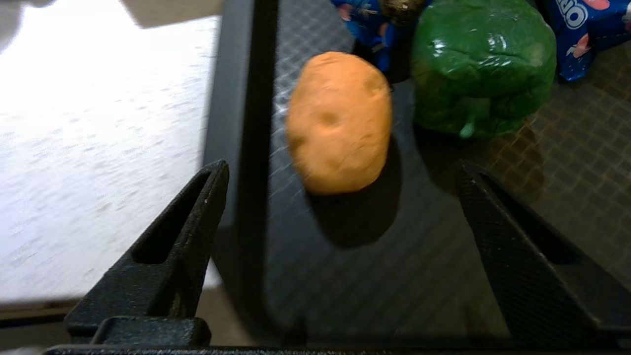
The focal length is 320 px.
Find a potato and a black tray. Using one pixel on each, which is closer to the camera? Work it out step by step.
Potato: pixel (339, 123), depth ≈ 16.3 cm
Black tray: pixel (345, 276), depth ≈ 19.0 cm
Comparison: 16.3 < 19.0
Closer to the camera: potato
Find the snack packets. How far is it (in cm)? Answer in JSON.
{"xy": [587, 29], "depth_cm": 19.9}
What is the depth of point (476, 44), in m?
0.159
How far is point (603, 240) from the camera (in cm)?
18.5
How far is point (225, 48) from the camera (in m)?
0.225
